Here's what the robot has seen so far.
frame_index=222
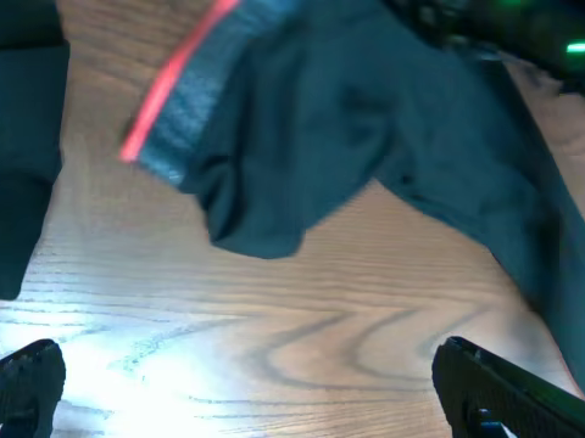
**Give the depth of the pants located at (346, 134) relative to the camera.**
36.8 centimetres

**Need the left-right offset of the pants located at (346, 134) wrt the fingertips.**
9.0 centimetres to the right

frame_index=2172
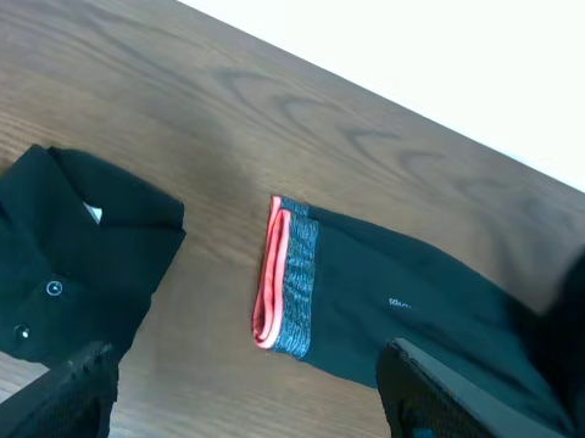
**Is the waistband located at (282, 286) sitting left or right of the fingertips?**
Right

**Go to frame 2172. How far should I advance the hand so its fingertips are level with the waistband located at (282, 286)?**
27.7 centimetres

